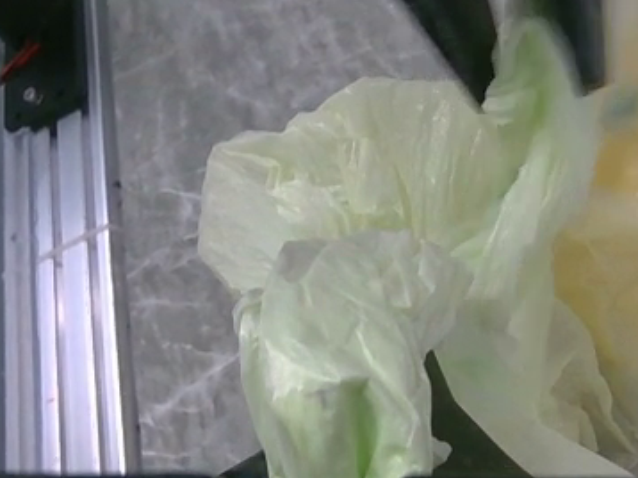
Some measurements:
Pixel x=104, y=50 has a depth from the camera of 53.3 cm.
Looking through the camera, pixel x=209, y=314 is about 40.8 cm away.
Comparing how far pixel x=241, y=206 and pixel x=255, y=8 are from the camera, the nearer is pixel x=241, y=206.
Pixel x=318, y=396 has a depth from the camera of 9.4 cm.
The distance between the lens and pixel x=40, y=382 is 45.7 cm.
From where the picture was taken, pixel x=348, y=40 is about 42.3 cm away.
